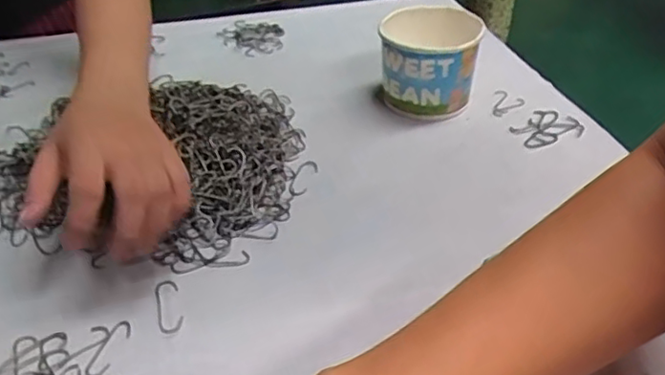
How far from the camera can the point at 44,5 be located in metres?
0.707

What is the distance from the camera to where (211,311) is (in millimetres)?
384

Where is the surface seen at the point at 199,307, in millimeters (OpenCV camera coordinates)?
(-82, 74, 386)

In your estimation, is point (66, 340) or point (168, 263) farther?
point (168, 263)

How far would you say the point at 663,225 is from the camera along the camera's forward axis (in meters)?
0.281

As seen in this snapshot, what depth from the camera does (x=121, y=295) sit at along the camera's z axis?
404 mm

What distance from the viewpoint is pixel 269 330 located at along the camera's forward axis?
1.236 feet

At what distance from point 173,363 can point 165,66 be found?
1.238ft

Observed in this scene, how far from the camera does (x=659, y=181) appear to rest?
28.8 cm

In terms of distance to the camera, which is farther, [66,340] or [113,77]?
[113,77]

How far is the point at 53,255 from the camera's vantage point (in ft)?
1.405

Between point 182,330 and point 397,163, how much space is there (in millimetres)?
223

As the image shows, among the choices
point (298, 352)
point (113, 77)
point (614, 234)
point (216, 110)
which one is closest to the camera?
point (614, 234)

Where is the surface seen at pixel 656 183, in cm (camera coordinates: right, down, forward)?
(14.9, -0.2, 28.8)

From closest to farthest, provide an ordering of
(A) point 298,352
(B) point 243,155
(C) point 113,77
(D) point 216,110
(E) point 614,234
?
(E) point 614,234 < (A) point 298,352 < (C) point 113,77 < (B) point 243,155 < (D) point 216,110

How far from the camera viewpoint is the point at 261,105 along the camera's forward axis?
1.870 feet

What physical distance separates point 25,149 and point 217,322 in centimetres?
26.1

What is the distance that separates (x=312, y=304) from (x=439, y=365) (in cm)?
15.3

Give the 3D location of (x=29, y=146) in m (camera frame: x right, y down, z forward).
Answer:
(-0.255, -0.034, 0.525)

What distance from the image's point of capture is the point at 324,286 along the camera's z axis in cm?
40.7

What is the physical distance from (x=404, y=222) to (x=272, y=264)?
103 mm

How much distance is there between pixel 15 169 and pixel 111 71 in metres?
0.141

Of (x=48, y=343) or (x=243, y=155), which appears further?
(x=243, y=155)
